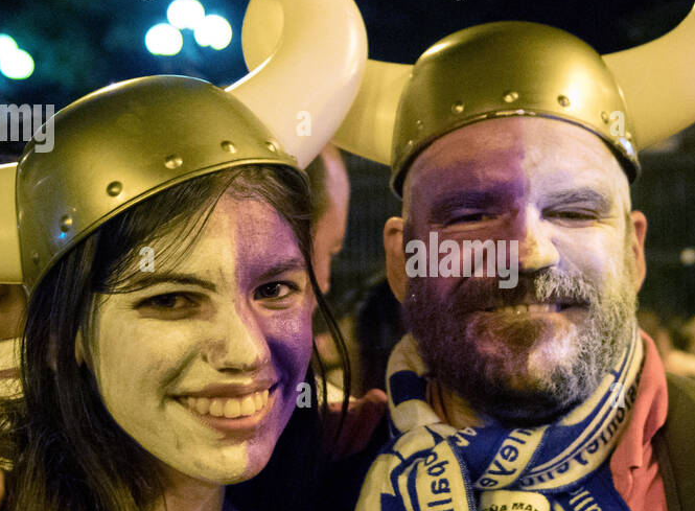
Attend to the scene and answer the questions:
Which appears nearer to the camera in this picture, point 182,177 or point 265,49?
point 182,177

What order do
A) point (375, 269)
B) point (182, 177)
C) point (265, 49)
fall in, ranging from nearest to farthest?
1. point (182, 177)
2. point (265, 49)
3. point (375, 269)

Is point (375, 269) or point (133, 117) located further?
point (375, 269)

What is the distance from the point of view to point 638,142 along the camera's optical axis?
90.0 inches

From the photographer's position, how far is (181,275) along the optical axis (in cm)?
201

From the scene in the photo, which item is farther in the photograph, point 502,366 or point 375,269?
point 375,269

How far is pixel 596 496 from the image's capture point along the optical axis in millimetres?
2132

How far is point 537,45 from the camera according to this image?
2.18 m

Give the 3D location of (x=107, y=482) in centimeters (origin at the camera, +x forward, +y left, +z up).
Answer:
(209, 37, -35)

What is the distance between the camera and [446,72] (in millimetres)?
2205

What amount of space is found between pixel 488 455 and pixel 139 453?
56 centimetres

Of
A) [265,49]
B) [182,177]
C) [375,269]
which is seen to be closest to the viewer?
[182,177]

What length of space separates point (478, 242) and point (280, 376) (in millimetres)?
377

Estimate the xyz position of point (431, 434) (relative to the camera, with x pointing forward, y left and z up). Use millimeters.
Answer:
(2162, -137, -294)

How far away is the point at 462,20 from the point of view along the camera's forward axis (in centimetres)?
1288

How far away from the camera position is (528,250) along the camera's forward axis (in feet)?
6.74

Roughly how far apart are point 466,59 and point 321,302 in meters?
0.48

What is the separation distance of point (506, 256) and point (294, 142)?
415mm

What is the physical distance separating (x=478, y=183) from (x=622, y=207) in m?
0.26

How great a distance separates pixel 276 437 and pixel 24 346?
1.38 feet

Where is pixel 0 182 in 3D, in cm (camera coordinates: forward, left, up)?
(217, 55, 12)

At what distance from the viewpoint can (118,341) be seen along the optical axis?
80.5 inches

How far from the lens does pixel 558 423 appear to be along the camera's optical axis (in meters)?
2.10
